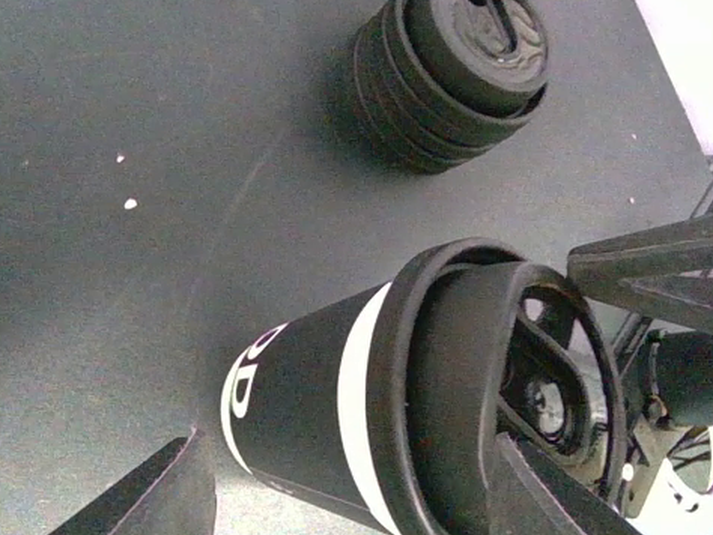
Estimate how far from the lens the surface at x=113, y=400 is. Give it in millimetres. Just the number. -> 201
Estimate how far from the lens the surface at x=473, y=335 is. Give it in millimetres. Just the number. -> 128
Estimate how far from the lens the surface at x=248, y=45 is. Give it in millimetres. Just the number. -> 262
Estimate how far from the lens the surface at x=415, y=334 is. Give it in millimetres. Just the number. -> 137
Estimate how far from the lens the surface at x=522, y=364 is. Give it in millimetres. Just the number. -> 152
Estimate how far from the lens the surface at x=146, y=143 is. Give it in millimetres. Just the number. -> 224
